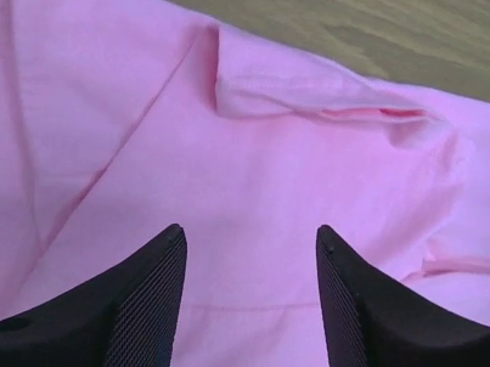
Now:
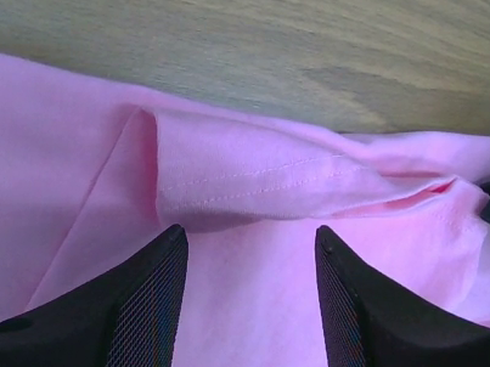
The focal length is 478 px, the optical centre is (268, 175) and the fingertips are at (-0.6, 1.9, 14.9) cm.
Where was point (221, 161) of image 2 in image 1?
[263, 62]
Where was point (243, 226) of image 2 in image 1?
[275, 119]
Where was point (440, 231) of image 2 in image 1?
[434, 165]
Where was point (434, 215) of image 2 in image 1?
[429, 153]
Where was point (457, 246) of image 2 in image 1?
[448, 178]
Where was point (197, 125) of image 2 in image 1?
[245, 38]
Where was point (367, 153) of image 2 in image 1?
[371, 89]
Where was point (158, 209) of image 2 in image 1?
[217, 90]
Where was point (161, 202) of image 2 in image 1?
[220, 84]
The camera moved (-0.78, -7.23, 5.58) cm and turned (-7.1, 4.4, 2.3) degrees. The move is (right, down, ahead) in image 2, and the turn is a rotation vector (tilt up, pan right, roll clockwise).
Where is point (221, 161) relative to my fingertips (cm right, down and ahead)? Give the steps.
In image 1: (263, 62)
Lens distortion: small
With the camera's turn undone = (263, 62) rotated by (7.1, -4.4, -2.3) degrees = (219, -2)
Parallax in y = -2 - 161 = -163 px
Pixels from centre = -2 - 175 = -177 px
Depth = (focal length * move down - pixels from centre * move ahead) / parallax = (478 * (-7.23) - (-177) * 5.58) / (-163) = (-3455.94 - (-987.66)) / (-163) = -2468.28 / (-163) = 15.1 cm
Right of the camera = (x - centre x) * depth / focal length = (221 - 268) * 15.1 / 478 = -1.5 cm
Down from the camera = (y - centre y) * depth / focal length = (161 - 175) * 15.1 / 478 = -0.4 cm
From the fingertips = (right, down, depth) - fingertips = (-1.5, -0.4, 15.1) - (-0.6, 1.9, 14.9) = (-0.9, -2.3, 0.2) cm
Between the fingers? no
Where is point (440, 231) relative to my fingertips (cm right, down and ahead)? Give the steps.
In image 1: (434, 165)
Lens distortion: small
With the camera's turn undone = (434, 165) rotated by (7.1, -4.4, -2.3) degrees = (394, 100)
Parallax in y = 100 - 231 = -131 px
Pixels from centre = 100 - 175 = -75 px
Depth = (focal length * move down - pixels from centre * move ahead) / parallax = (478 * (-7.23) - (-75) * 5.58) / (-131) = (-3455.94 - (-418.5)) / (-131) = -3037.44 / (-131) = 23.2 cm
Right of the camera = (x - centre x) * depth / focal length = (440 - 268) * 23.2 / 478 = 8.3 cm
Down from the camera = (y - centre y) * depth / focal length = (231 - 175) * 23.2 / 478 = 2.7 cm
From the fingertips = (right, down, depth) - fingertips = (8.3, 2.7, 23.2) - (-0.6, 1.9, 14.9) = (8.9, 0.8, 8.3) cm
Between the fingers? no
